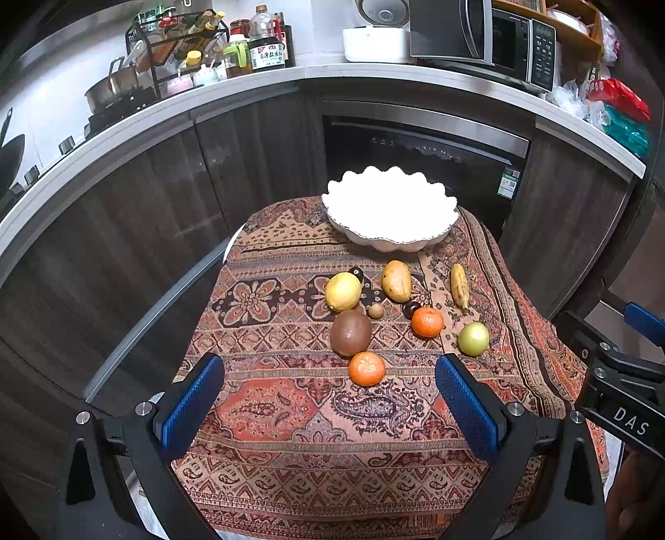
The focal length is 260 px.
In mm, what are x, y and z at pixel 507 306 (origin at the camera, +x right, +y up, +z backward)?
(315, -43, -373)

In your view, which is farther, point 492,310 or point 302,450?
point 492,310

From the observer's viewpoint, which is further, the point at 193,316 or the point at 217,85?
the point at 193,316

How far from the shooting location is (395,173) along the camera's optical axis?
1.894 feet

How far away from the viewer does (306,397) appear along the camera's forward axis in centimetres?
31.1

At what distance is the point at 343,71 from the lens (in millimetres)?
501

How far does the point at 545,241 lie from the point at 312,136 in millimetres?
783

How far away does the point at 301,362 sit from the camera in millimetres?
347

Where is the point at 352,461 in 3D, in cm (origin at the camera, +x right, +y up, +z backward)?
(2.8, -21.3, -25.0)

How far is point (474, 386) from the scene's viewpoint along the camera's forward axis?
8.0 centimetres

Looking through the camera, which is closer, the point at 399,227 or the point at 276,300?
the point at 276,300

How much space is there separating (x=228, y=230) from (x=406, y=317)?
0.490m

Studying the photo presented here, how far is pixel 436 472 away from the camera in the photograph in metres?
0.231

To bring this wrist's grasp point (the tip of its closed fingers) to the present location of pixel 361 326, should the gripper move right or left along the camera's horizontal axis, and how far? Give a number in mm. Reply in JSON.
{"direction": "right", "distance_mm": 43}

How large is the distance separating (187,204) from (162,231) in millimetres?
83

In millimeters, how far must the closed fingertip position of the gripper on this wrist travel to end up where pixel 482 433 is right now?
86

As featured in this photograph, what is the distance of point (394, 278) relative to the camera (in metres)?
0.400

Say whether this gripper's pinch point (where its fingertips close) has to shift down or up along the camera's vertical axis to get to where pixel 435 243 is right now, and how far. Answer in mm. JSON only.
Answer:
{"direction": "up", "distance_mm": 109}

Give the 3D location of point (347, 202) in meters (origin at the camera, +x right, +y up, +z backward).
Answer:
(0.042, 0.183, -0.563)

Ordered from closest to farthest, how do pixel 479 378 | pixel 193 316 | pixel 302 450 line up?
1. pixel 302 450
2. pixel 479 378
3. pixel 193 316

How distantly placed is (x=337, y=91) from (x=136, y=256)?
0.668m

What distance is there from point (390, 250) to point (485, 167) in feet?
1.256

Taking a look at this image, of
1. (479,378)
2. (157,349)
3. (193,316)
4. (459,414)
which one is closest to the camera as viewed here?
(459,414)

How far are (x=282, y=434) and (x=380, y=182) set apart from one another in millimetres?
566

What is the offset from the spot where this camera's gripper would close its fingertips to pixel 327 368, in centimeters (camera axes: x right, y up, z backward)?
(-0.2, -8.3, -20.8)

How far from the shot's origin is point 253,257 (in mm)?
498

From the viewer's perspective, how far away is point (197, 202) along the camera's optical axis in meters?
0.505
